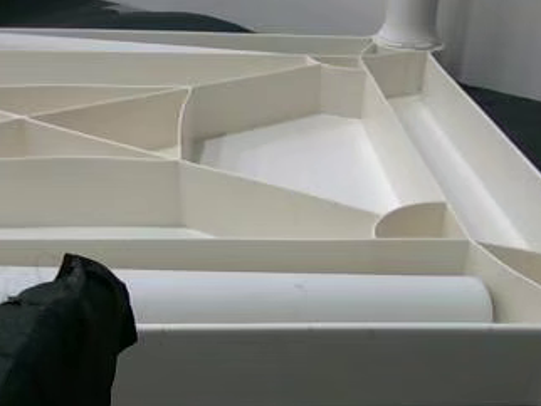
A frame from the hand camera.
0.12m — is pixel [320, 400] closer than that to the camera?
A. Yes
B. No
B
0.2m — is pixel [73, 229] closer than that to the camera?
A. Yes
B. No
B
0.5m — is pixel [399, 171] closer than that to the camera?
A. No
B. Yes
B
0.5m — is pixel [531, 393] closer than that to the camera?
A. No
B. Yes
B
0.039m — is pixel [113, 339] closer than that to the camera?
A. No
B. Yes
A
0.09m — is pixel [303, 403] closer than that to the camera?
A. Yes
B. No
B
